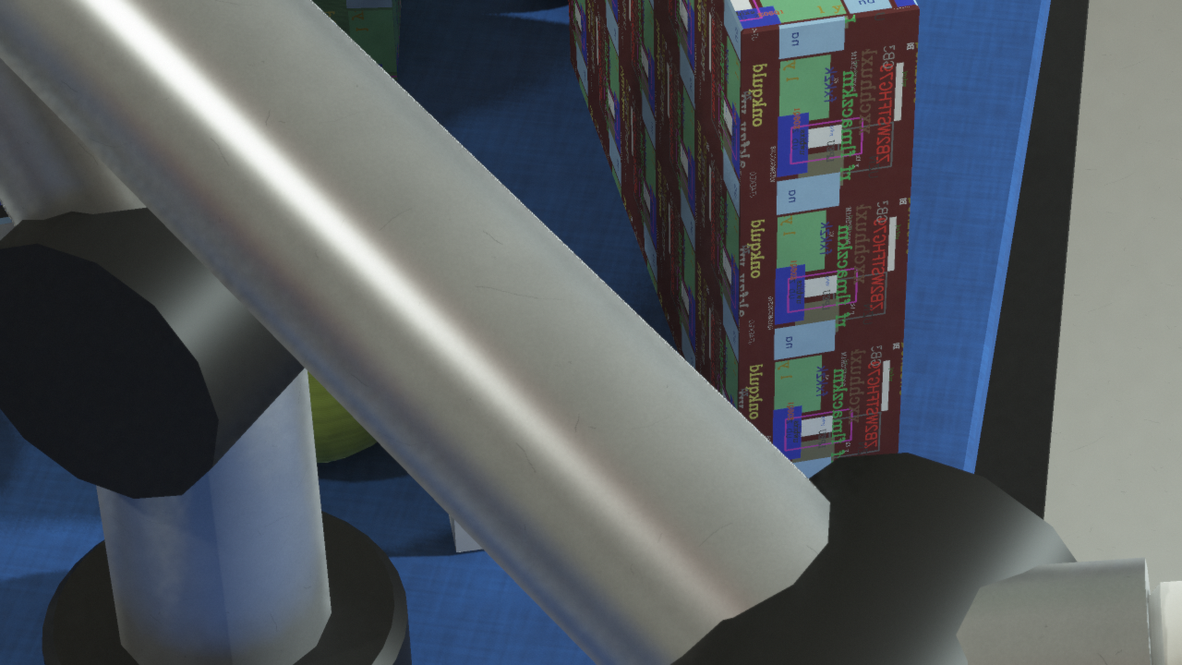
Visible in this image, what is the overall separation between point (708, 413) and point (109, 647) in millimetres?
322

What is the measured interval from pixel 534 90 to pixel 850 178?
0.300 meters

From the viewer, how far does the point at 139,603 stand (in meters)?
1.022

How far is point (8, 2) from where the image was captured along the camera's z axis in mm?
853

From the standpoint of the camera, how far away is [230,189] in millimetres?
823

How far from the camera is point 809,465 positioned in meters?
1.135

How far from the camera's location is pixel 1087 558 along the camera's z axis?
7.557 ft

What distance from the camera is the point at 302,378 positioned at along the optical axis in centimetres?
99.2

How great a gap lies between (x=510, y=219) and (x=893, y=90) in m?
0.256

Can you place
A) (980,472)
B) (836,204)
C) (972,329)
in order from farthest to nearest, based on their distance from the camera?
1. (980,472)
2. (972,329)
3. (836,204)

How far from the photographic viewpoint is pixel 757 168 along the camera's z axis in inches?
41.33

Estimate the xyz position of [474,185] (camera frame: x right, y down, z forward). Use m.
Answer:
(-0.029, -0.036, 0.822)

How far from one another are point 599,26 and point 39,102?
38.9 centimetres

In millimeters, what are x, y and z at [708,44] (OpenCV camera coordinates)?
(38, -92, 1069)

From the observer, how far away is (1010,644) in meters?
0.754

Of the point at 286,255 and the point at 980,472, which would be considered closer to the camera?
the point at 286,255

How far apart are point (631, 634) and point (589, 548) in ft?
0.073

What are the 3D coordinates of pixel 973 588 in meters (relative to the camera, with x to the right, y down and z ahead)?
(0.088, 0.059, 0.768)

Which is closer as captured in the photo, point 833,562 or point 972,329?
point 833,562

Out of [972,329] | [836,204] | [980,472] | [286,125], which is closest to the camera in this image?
[286,125]

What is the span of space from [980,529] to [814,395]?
0.337m

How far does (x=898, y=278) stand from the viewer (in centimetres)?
109.1

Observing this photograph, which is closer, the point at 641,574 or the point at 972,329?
the point at 641,574
